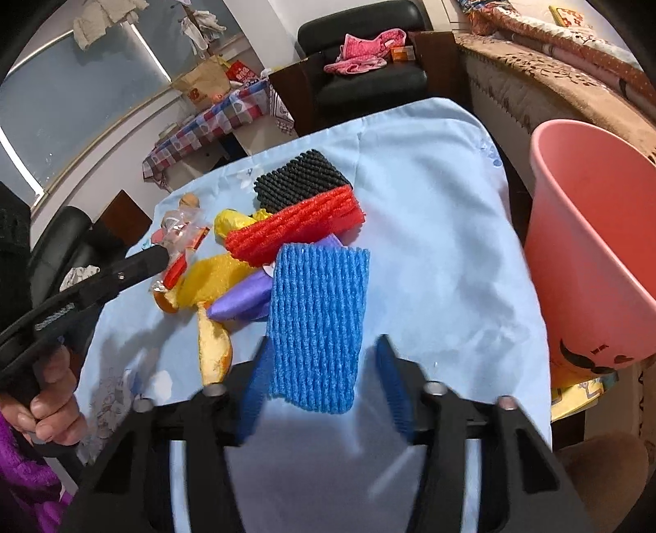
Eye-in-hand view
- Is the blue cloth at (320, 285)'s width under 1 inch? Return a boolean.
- false
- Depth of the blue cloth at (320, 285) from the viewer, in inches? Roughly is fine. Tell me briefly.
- Its depth is about 5 inches.
